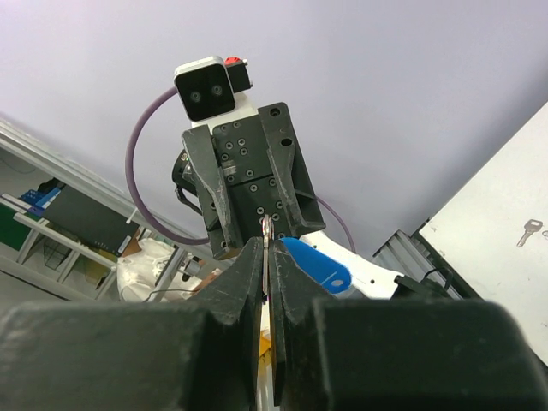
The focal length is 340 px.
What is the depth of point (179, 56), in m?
0.61
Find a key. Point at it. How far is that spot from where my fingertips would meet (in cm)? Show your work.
Where the fingertips would meet: at (265, 246), depth ≈ 14.9 cm
Key: at (533, 226), depth ≈ 54.9 cm
Ahead = object depth − fingertip depth = 54.9 − 14.9 = 40.0 cm
Right of the fingertips ≈ 43.4 cm
Down from the fingertips ≈ 1.8 cm
Straight-line distance = √(ahead² + right² + down²) = √(40.0² + 43.4² + 1.8²) = 59.0 cm
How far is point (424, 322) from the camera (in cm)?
3.3
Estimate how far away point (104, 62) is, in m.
0.61
